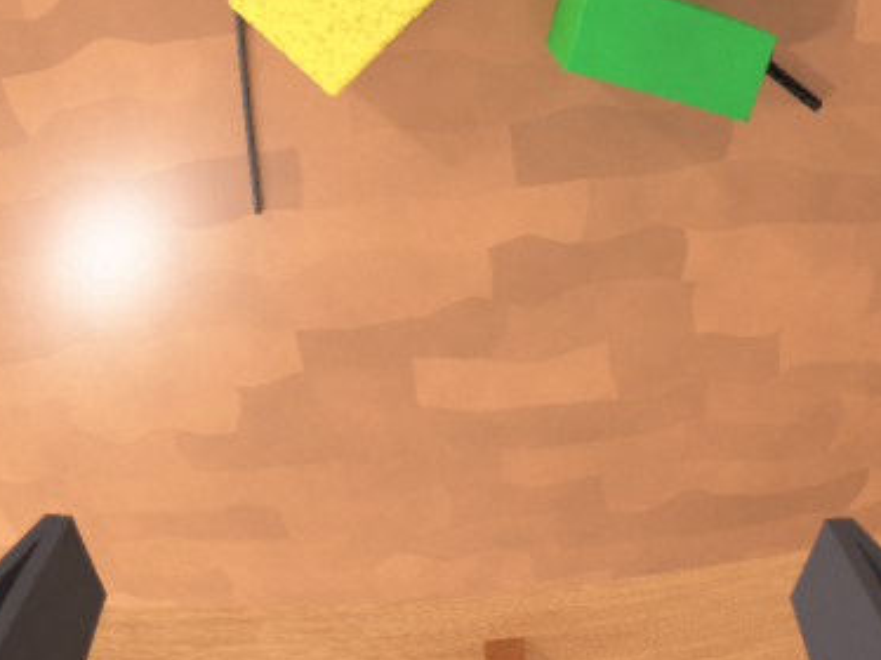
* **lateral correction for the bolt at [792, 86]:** Right
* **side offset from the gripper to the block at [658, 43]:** 8.7 cm to the right
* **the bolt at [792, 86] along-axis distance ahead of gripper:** 31.3 cm
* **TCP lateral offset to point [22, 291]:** 26.9 cm to the left
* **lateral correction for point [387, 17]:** 2.9 cm to the left
